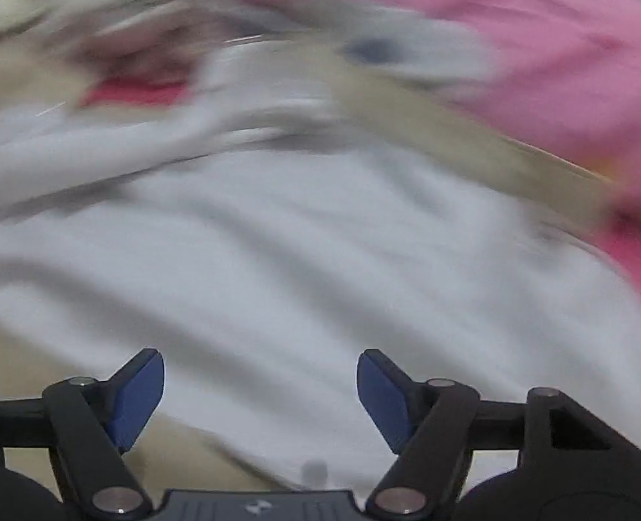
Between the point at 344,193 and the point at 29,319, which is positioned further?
the point at 344,193

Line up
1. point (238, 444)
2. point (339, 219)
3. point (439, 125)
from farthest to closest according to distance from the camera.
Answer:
point (439, 125) → point (339, 219) → point (238, 444)

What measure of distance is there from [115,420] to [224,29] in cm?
55.8

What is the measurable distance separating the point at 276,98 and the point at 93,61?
269 millimetres

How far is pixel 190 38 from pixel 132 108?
0.161 m

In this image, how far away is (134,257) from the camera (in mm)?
268

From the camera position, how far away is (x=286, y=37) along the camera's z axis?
1.550 feet

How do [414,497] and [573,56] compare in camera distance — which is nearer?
[414,497]

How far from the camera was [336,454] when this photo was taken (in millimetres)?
203

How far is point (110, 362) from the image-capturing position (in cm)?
20.8

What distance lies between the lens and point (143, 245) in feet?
0.918

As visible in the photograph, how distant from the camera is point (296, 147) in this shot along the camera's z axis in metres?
0.425

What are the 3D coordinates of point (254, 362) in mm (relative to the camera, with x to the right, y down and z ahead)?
(-32, 50, 231)

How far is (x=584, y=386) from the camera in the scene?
0.244 m

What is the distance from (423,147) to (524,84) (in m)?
0.135

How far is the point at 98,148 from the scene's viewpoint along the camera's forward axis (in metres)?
0.304

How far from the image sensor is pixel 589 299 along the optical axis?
303 millimetres

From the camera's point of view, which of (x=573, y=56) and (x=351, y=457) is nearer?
(x=351, y=457)

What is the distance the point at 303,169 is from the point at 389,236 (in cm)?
9.3

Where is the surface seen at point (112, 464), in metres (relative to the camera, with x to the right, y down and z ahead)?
(-0.030, 0.031, 0.063)

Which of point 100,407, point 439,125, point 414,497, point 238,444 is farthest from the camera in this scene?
point 439,125

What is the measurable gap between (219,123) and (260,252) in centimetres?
13.8

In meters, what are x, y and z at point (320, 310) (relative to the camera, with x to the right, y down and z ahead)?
(0.000, 0.029, 0.283)
